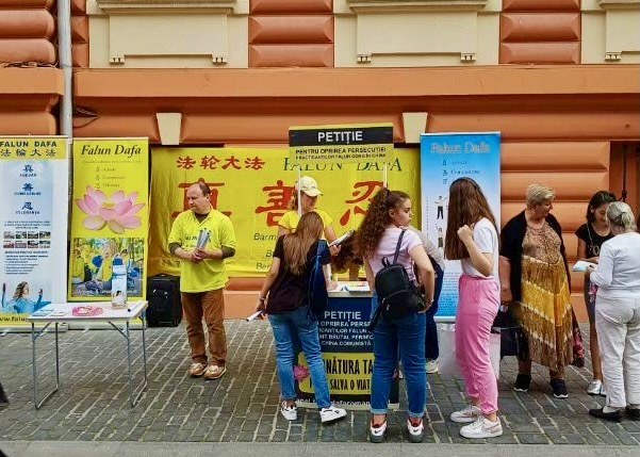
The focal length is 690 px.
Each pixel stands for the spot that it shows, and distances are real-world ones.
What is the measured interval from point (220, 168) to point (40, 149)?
2.00 metres

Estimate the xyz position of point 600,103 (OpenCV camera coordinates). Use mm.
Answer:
(3241, -1442, 8039)

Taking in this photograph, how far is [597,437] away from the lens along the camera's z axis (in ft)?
15.0

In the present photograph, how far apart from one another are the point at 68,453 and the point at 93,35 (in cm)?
531

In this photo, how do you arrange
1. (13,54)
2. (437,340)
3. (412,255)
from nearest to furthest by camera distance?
(412,255), (437,340), (13,54)

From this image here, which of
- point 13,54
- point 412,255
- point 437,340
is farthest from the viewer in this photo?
point 13,54

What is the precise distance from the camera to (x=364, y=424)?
15.8 feet

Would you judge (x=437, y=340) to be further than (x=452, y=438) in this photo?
Yes

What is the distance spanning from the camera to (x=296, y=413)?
196 inches

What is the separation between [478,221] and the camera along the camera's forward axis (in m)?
4.53

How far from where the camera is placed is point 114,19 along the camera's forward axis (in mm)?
8031

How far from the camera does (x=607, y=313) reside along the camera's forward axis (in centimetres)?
472

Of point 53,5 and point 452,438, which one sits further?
point 53,5

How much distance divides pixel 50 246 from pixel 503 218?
203 inches

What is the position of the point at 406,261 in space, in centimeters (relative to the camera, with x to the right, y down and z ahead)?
(55, 21, 441)

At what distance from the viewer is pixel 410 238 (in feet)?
14.4

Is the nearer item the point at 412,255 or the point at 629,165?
the point at 412,255

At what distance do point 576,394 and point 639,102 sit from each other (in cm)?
408

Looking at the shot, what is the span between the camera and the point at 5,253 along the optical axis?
7.73 metres

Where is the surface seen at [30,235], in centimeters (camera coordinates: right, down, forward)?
(-322, 8, 771)

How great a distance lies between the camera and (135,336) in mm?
7766

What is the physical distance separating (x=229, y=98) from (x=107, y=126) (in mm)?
1500

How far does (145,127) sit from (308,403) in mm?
4420
